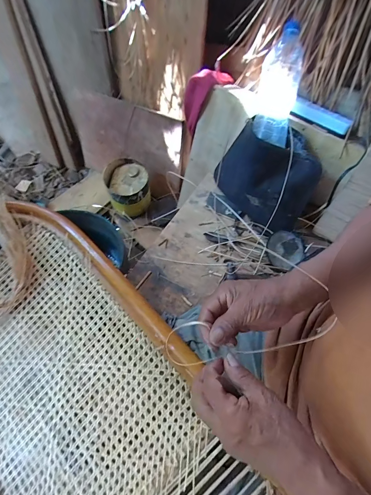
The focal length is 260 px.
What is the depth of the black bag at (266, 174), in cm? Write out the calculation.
Edges: (294, 129), (244, 215)
True size ≈ 22.3 cm
Size in pixels = √((294 − 244)² + (215 − 129)²) = 99 px
Distance from the camera = focal length × true size / size in pixels = 260 × 22.3 / 99 = 58.6 cm
